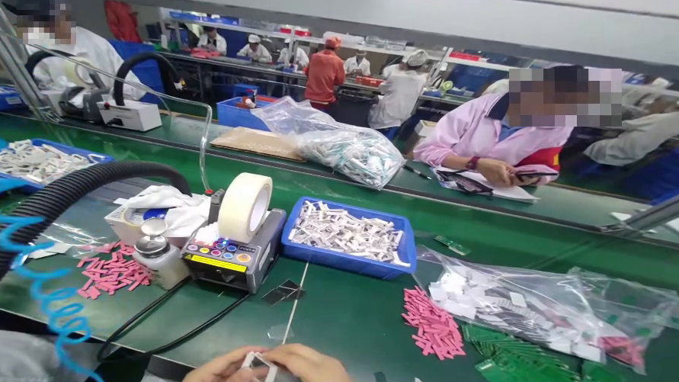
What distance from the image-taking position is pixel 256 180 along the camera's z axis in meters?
0.283

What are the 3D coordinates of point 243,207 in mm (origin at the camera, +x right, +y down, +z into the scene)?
(-109, 23, 254)

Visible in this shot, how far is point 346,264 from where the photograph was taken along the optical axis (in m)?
0.444

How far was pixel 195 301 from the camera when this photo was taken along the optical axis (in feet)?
1.037

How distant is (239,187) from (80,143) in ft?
4.094

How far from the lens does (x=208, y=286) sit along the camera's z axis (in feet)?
1.134

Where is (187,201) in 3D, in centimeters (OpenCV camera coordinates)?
(-26.4, 2.0, 36.9)

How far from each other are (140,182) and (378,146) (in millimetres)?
717

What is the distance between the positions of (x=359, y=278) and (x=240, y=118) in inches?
78.48

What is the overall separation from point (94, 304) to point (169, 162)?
3.642 ft

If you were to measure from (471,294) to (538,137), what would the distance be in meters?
1.028

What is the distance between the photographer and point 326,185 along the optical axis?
3.065 ft

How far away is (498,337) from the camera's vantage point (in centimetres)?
42.9

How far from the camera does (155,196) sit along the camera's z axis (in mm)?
336

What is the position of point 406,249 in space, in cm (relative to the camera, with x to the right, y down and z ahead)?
(12.8, 15.5, 49.8)

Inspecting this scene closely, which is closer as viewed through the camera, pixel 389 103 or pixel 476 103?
pixel 476 103

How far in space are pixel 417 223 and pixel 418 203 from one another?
309mm

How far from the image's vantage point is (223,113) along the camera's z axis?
6.204 feet

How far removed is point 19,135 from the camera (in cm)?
74.0
